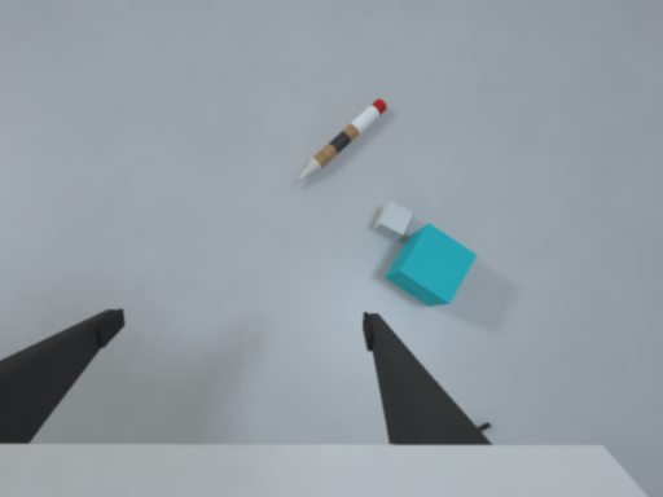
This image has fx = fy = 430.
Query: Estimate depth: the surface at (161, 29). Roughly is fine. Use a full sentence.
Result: In camera coordinates, the surface at (161, 29) has a depth of 33 cm.
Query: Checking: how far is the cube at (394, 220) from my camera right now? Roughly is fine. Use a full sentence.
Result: The distance from the camera to the cube at (394, 220) is 30 cm.
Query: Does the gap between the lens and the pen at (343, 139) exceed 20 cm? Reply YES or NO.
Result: YES
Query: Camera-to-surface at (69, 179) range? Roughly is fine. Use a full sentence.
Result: Along the camera's viewing axis, the surface at (69, 179) is 30 cm out.
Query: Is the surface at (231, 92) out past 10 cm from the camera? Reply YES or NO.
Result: YES
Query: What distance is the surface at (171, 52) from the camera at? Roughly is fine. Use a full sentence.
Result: In this image, the depth of the surface at (171, 52) is roughly 32 cm.
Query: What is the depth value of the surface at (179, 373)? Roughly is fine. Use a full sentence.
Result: The range from the camera to the surface at (179, 373) is 28 cm.
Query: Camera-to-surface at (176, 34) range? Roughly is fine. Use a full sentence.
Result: Measured from the camera, the surface at (176, 34) is 33 cm away.
